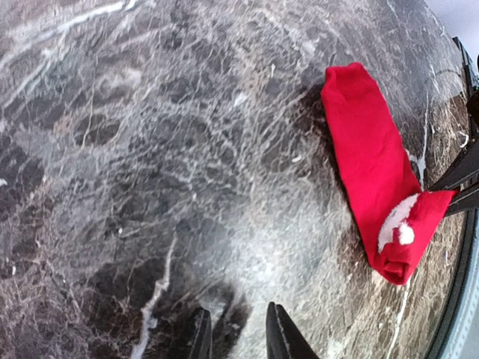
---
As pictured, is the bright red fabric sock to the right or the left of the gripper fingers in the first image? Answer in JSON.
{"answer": "right"}
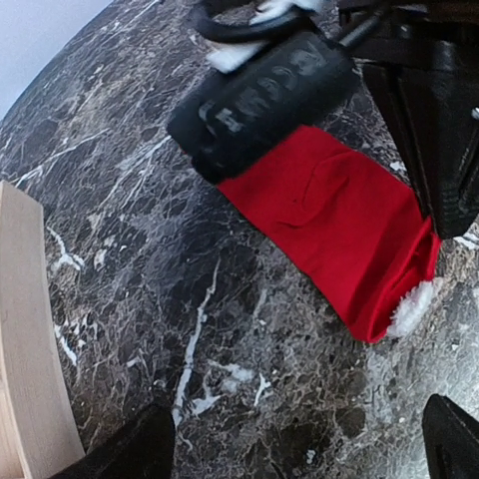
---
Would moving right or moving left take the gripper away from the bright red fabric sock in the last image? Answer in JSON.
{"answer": "left"}
